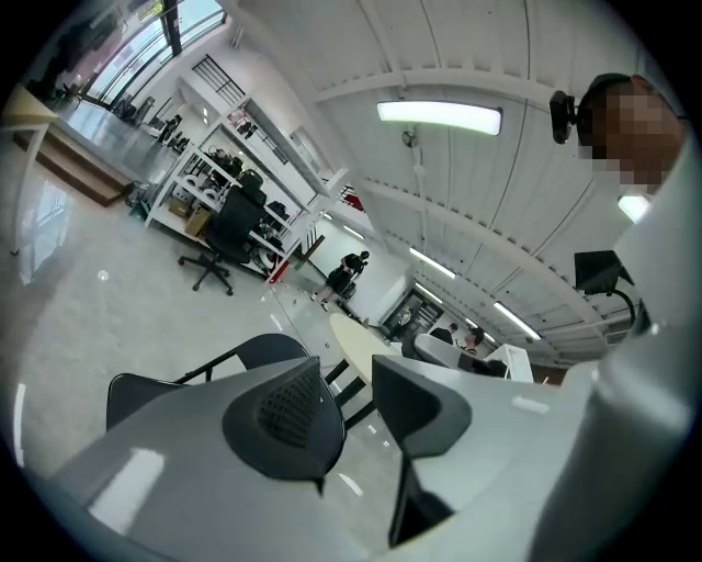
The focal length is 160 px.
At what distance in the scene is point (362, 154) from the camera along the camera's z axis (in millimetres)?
2598

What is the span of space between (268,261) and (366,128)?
2.59 metres

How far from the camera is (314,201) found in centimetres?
293.4

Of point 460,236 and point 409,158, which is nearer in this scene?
point 409,158

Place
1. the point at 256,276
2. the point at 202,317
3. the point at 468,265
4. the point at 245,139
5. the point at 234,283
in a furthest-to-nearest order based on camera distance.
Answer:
the point at 468,265, the point at 256,276, the point at 234,283, the point at 245,139, the point at 202,317

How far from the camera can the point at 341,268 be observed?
391.2cm

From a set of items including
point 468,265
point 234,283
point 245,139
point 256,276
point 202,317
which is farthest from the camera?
point 468,265

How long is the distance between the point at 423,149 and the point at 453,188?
66.7 cm

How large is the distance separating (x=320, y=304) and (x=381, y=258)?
110.83 inches

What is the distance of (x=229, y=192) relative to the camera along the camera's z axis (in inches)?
58.40

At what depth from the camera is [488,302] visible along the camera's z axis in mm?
3384

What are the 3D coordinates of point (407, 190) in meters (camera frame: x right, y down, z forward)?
(1.115, -1.581, 2.685)

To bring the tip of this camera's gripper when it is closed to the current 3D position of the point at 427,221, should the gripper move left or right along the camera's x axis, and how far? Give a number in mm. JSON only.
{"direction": "right", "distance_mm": 1611}

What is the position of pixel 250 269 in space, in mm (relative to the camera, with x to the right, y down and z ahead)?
(-1619, -140, 2587)

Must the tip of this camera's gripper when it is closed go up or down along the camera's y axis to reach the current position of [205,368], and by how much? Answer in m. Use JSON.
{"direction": "down", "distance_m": 0.251}

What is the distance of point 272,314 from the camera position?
6.697 ft

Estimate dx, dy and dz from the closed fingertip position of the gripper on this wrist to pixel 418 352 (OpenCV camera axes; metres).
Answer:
(0.074, 0.032, 0.059)

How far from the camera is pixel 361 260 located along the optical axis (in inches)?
151.95

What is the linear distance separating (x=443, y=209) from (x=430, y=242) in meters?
1.32

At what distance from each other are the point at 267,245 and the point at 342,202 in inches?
193.04

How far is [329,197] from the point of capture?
8.671 feet

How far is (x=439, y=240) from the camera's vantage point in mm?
3252

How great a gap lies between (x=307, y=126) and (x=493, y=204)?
27.707 feet

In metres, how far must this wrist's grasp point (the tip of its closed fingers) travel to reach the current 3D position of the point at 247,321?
1.81

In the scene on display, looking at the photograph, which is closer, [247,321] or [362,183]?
[247,321]

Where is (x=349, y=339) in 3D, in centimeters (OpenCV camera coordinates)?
(2.1, 38.0, 97.4)
